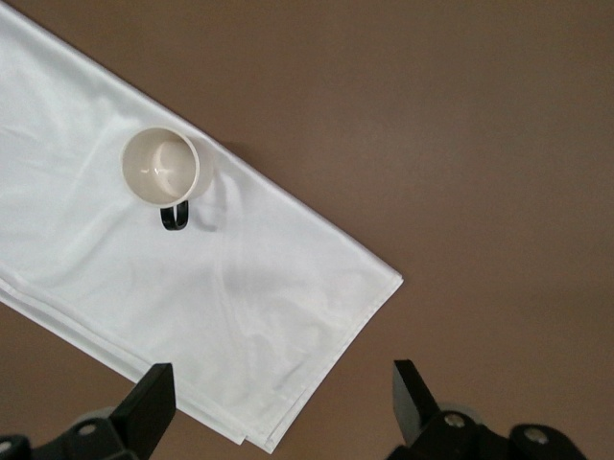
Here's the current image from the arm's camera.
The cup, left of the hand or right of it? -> left
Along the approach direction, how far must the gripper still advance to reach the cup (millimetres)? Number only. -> 366
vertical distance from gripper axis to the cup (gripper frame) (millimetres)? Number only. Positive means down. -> -108
